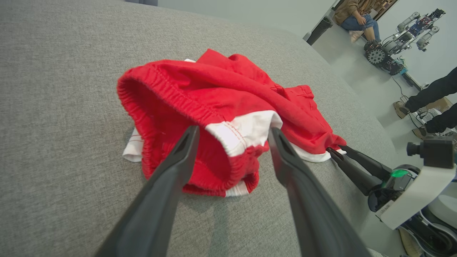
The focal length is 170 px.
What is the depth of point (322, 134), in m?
0.212
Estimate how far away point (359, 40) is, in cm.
273.1
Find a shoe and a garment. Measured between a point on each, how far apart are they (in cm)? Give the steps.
Shoe: at (402, 111), depth ≈ 157.3 cm
Garment: at (216, 94), depth ≈ 11.8 cm
Offset in the image plane ≈ 166.2 cm
Depth offset = 157.3 − 11.8 = 145.5 cm
Straight-line distance = √(offset in the image plane² + depth offset²) = √(166.2² + 145.5²) = 220.9 cm
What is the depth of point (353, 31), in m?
2.680
